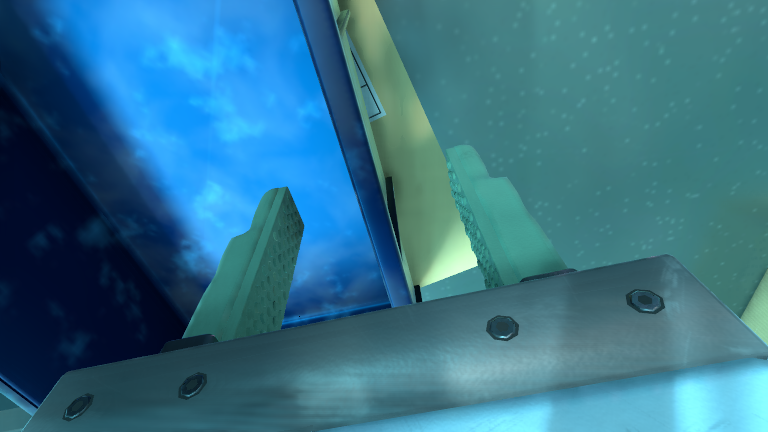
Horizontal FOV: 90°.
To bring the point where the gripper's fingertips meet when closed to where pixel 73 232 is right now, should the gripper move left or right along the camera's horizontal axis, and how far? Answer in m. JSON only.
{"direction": "left", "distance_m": 0.179}

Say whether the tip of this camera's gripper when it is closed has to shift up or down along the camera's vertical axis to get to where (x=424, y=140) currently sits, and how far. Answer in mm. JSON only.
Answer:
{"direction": "up", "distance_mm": 36}

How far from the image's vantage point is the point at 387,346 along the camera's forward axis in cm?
6.0

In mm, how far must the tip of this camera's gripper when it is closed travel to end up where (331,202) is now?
108

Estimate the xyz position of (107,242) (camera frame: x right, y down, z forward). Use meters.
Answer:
(-0.180, 0.017, 0.252)

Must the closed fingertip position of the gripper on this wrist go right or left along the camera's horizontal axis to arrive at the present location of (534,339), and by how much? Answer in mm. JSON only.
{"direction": "right", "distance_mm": 27}

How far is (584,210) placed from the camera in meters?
0.64

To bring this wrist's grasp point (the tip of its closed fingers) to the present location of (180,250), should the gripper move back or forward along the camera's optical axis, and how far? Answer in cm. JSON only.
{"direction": "forward", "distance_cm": 12.0}

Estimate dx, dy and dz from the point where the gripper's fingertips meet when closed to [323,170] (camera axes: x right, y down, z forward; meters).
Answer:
(-0.033, -0.018, 0.090)

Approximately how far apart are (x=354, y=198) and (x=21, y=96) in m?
0.19

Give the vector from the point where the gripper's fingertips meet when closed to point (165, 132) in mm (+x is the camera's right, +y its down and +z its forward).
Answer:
(-122, -38, 73)

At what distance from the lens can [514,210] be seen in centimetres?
10.3

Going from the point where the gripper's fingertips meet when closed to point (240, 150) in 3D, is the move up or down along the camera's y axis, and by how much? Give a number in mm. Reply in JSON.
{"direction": "up", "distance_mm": 29}

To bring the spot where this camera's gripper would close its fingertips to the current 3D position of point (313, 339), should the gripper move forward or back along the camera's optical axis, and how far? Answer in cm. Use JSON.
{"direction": "back", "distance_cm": 8.7}

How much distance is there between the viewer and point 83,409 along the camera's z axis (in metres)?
0.06

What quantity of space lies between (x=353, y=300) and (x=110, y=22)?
228mm

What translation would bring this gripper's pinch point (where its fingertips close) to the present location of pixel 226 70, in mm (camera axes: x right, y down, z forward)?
(-80, -68, 56)

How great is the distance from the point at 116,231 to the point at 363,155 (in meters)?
0.22

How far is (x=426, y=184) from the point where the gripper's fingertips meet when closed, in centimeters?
10.9

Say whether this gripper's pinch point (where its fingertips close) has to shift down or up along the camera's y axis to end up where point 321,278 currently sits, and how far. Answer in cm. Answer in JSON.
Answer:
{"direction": "down", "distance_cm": 5.8}
